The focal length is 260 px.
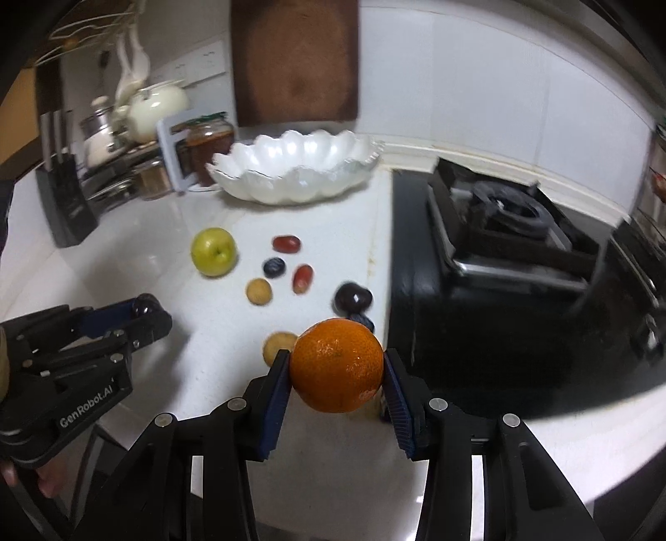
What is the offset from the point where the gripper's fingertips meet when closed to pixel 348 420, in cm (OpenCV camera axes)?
(0.6, 4.7, 1.5)

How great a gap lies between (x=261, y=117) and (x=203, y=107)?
0.602ft

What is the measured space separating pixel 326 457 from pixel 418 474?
0.182ft

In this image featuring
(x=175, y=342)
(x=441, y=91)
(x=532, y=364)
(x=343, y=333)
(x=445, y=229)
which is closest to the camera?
(x=343, y=333)

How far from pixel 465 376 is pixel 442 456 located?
12.3 centimetres

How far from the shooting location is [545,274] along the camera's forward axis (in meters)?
0.208

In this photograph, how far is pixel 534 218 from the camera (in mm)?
231

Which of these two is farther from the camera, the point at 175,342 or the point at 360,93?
the point at 360,93

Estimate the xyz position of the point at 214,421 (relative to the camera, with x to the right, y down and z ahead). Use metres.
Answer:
(-0.036, 0.040, 0.062)

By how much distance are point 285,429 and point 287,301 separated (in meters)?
0.109

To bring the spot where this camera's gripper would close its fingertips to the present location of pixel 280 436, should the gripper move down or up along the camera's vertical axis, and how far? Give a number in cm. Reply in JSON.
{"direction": "down", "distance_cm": 5.6}

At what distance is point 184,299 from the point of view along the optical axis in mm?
222

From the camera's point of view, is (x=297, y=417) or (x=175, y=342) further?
(x=175, y=342)

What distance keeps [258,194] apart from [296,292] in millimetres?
161

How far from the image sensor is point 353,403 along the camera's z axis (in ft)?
0.324

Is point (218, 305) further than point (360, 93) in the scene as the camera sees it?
No

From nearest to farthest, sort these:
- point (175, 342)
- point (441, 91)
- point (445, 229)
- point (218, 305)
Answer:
point (175, 342), point (218, 305), point (445, 229), point (441, 91)

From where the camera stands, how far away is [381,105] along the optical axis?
41.2 cm

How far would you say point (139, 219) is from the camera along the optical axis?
381 mm

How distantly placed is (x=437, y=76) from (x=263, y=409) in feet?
1.838

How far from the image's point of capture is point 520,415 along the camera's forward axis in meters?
0.125

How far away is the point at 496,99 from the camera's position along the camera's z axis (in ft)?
1.100

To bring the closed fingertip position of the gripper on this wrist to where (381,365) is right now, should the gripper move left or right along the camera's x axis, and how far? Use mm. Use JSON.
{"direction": "right", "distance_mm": 18}

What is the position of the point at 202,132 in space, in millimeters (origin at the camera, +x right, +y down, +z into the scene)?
(-244, -280, 361)

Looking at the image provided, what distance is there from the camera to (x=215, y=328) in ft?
0.649

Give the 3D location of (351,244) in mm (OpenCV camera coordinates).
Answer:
(16, -46, 276)

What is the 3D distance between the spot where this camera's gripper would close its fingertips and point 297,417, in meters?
0.056
